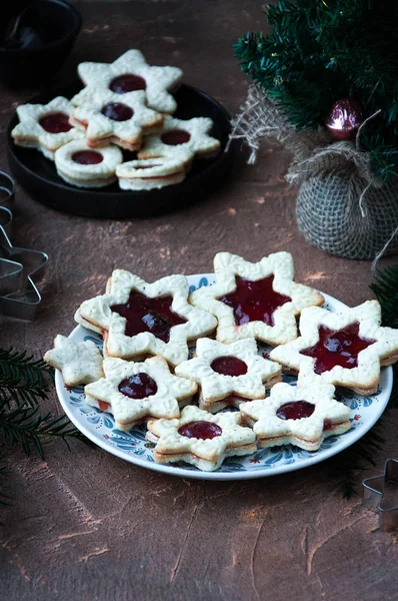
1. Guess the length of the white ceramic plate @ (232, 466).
18.2 centimetres
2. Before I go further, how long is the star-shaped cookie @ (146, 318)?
9.0 centimetres
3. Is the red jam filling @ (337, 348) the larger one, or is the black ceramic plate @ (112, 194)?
The black ceramic plate
